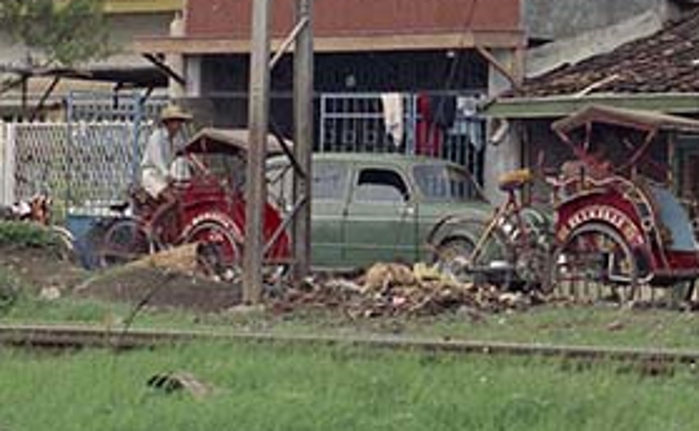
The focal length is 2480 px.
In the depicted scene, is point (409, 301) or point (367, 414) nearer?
point (367, 414)

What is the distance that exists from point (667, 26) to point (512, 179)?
880 centimetres

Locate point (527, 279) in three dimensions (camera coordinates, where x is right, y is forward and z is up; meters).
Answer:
(1.59, 22.16, -0.57)

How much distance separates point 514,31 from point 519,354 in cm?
1687

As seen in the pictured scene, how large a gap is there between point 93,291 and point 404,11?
34.5 feet

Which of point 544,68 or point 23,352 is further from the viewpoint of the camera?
point 544,68

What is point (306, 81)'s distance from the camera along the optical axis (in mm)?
21610

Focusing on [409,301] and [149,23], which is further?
[149,23]

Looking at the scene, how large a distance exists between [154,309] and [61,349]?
488cm

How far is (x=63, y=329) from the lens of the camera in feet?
52.7

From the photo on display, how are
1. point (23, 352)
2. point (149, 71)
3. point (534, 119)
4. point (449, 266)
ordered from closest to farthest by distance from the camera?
point (23, 352)
point (449, 266)
point (534, 119)
point (149, 71)

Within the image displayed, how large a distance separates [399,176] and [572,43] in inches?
174

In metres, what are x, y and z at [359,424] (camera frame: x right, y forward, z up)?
(0.04, 10.84, -0.91)

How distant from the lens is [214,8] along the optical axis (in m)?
33.2

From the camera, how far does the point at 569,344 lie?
1500 centimetres

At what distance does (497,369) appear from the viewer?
41.4 ft

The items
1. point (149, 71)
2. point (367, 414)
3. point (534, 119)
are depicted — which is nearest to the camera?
point (367, 414)

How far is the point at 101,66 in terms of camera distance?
3851 cm

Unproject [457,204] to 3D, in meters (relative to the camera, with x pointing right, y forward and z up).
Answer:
(1.18, 27.12, 0.12)

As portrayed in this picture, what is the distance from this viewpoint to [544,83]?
29844 millimetres

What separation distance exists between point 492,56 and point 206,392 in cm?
1884

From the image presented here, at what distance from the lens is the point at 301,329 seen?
17.3 metres

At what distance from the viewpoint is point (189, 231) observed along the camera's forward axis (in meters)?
24.2
